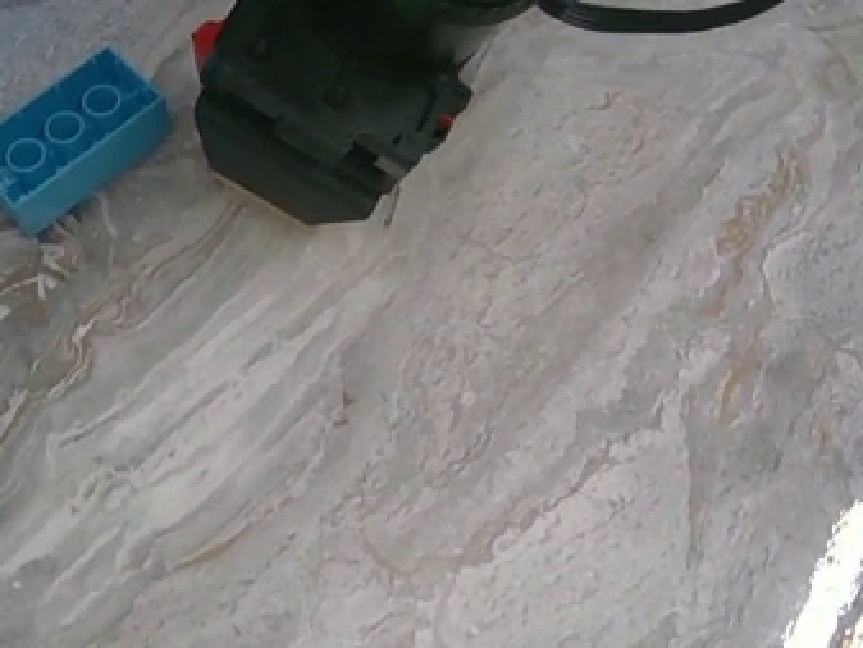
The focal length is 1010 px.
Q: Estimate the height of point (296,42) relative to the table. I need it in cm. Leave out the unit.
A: 9.3
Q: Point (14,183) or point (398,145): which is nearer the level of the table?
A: point (14,183)
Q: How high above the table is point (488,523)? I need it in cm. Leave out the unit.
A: 0.0
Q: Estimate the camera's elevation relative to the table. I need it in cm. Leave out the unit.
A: 30.2
